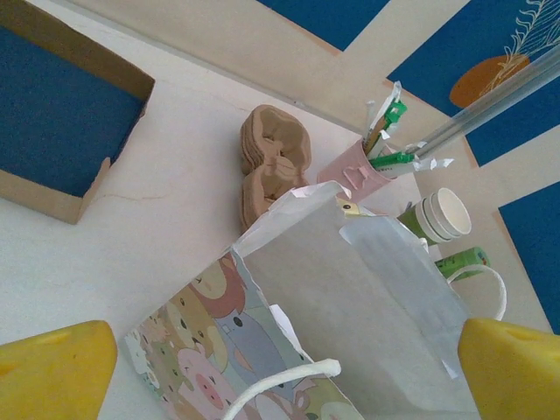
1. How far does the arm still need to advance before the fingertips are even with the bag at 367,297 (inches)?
6.3 inches or so.
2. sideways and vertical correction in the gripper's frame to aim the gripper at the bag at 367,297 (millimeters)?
Move the gripper 71 millimeters right and 120 millimeters down.
